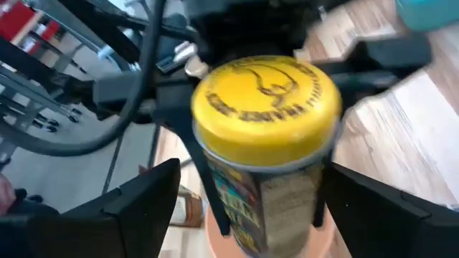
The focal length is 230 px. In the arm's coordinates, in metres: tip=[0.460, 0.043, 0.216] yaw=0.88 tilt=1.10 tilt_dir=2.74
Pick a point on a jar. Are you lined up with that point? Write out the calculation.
Jar: at (267, 143)
Where the gripper would land if lowered vertically: (251, 169)
Error right in the picture ≈ 0.021 m
Error up in the picture ≈ -0.016 m (measured parallel to the ground, though from here the point appears above the landing spot)
Picture right, in the arm's axes = (cos(yaw), sin(yaw)) = (cos(0.88), sin(0.88)) = (0.637, 0.771)
Picture up, in the arm's axes = (-sin(yaw), cos(yaw)) = (-0.771, 0.637)
Move = error right * picture right + error up * picture up = 0.021 * (0.637, 0.771) + (-0.016) * (-0.771, 0.637) = (0.026, 0.006) m
New position = tip + move = (0.460, 0.043) + (0.026, 0.006) = (0.486, 0.049) m
Distance to move = sqrt(0.026^2 + 0.006^2) = 0.027 m
Lined up (within 0.02 m)? 0.027 >= 0.02, so no
